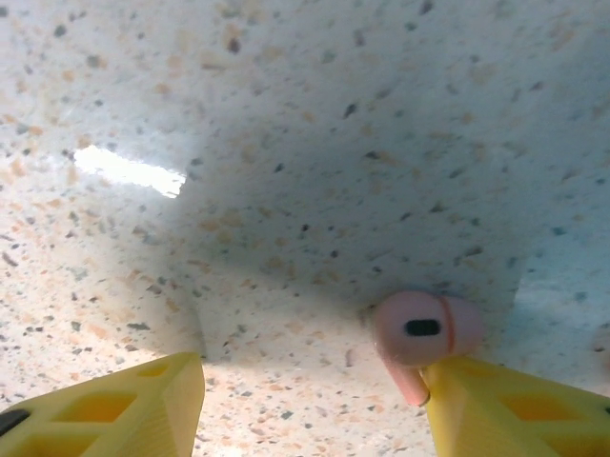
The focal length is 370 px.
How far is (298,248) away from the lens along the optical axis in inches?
3.07

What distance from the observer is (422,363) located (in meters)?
0.079

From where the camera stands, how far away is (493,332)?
0.084 m

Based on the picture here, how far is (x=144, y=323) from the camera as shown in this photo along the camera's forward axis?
0.093 meters

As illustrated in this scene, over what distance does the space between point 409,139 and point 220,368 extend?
7.5cm

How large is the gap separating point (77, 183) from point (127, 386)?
4.2 centimetres

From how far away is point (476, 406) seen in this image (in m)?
0.065

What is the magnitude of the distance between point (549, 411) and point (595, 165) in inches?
1.78

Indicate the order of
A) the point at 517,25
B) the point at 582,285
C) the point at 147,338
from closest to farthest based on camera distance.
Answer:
1. the point at 517,25
2. the point at 582,285
3. the point at 147,338

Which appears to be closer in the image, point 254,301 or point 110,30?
point 110,30

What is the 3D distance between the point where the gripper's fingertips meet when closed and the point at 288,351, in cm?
0.8

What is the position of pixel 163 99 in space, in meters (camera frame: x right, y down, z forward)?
(-0.025, -0.024, 0.066)

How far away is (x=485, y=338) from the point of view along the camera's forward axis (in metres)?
0.085

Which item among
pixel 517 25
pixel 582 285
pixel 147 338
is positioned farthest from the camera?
pixel 147 338

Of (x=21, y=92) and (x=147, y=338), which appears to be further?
(x=147, y=338)

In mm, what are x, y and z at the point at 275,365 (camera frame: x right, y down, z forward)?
(-8, 34, 96)

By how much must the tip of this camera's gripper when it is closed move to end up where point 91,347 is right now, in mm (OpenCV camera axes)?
(-60, -4, 7)

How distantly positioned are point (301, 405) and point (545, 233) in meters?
0.074

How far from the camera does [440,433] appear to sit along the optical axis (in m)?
0.083

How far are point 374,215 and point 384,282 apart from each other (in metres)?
0.016

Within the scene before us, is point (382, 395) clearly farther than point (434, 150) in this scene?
Yes

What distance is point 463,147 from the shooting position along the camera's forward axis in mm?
65

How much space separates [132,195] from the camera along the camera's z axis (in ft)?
0.249

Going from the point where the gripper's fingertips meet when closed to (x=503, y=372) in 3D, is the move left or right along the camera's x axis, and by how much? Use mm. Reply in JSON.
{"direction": "right", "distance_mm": 39}

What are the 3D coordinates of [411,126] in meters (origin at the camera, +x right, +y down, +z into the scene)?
(0.018, -0.018, 0.064)

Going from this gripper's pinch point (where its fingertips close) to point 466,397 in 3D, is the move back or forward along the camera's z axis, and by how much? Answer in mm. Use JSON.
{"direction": "back", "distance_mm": 24}
